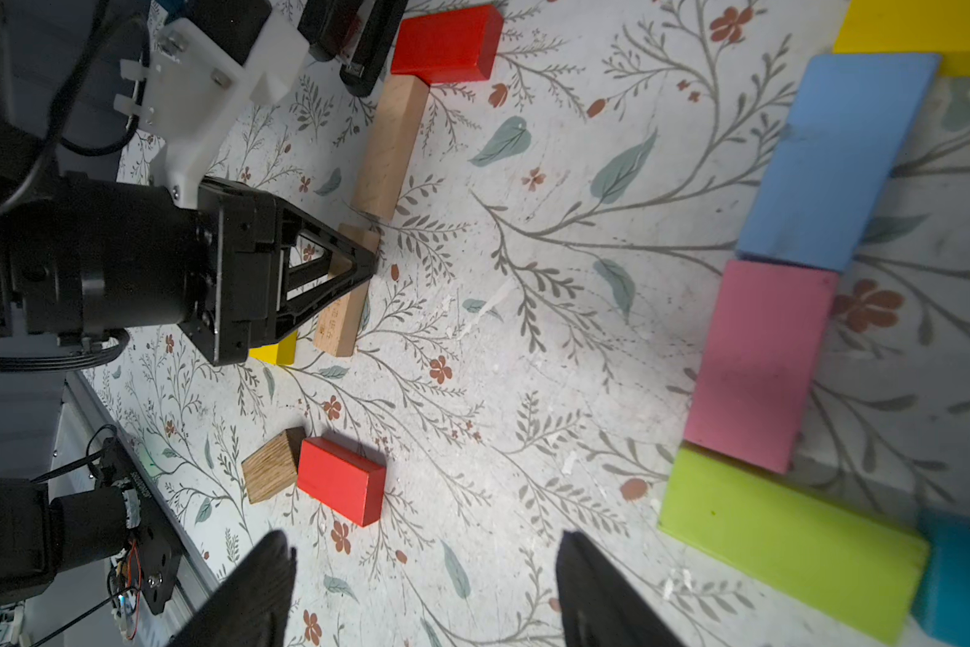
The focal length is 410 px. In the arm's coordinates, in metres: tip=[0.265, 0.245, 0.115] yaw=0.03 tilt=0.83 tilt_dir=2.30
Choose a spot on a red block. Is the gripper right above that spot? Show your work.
Red block: pixel (446, 43)
Going straight down, the gripper lands at: (570, 473)
Error right in the image ≈ -0.050 m
Error up in the image ≈ 0.201 m
Image right, in the arm's axes = (cos(yaw), sin(yaw)) = (cos(0.03), sin(0.03)) = (1.000, 0.030)
Image up, in the arm's axes = (-sin(yaw), cos(yaw)) = (-0.030, 1.000)
Move = error right × image right + error up × image up = -0.050 × (1.000, 0.030) + 0.201 × (-0.030, 1.000) = (-0.056, 0.200) m
Target = tip + move = (0.265, 0.245) + (-0.056, 0.200) = (0.209, 0.445) m
Length of the move = √((-0.056)² + 0.200²) = 0.208 m
Lined up (within 0.02 m)? 0.208 ≥ 0.02, so no
